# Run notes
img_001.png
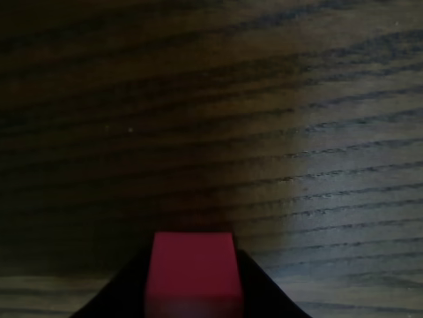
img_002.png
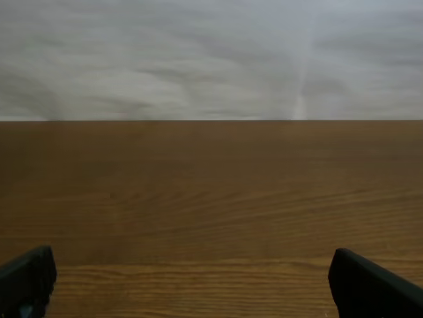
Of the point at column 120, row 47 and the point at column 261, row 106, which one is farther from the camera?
the point at column 261, row 106
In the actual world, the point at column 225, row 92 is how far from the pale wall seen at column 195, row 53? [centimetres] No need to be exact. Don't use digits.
eleven centimetres
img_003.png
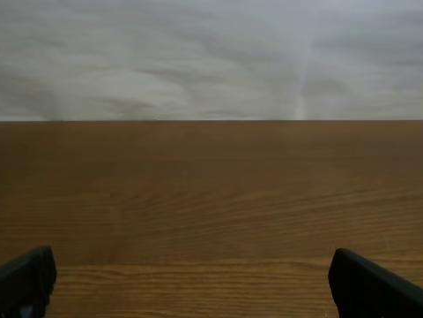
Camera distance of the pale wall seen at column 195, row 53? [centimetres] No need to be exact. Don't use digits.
fifty-seven centimetres
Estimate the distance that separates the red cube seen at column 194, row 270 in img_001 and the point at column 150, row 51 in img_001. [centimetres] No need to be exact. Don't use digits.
six centimetres
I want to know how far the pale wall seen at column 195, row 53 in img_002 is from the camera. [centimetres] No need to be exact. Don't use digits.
fifty-seven centimetres
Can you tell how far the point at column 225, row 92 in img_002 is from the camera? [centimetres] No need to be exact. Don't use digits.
sixty-two centimetres
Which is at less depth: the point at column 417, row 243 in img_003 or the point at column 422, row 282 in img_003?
the point at column 422, row 282 in img_003
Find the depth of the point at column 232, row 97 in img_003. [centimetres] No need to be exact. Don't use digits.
sixty-three centimetres
